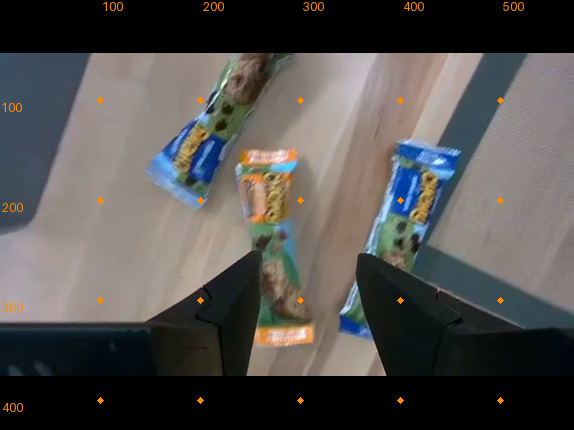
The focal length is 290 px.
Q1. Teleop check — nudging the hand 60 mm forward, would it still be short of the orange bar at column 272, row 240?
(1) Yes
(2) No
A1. 1

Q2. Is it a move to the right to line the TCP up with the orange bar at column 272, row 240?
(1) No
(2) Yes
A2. 1

